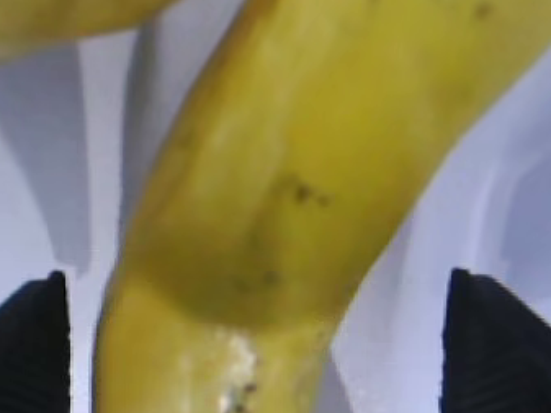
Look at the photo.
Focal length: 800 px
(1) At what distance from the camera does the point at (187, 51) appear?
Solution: Approximately 12.8 cm.
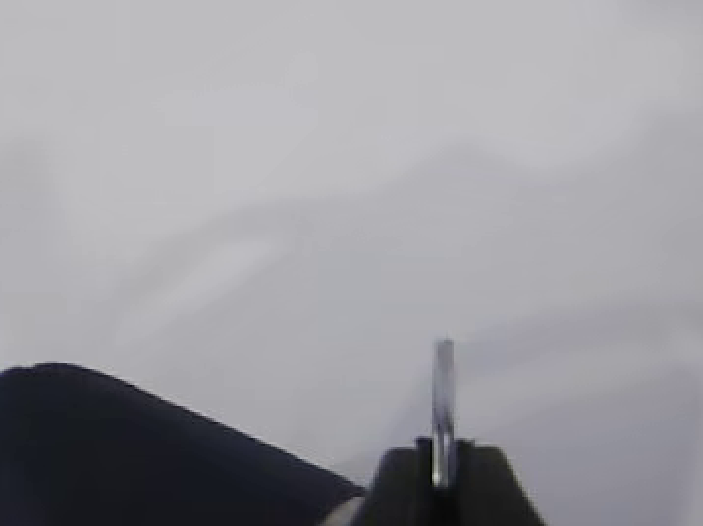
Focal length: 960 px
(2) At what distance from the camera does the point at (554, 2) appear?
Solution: Approximately 43.1 cm.
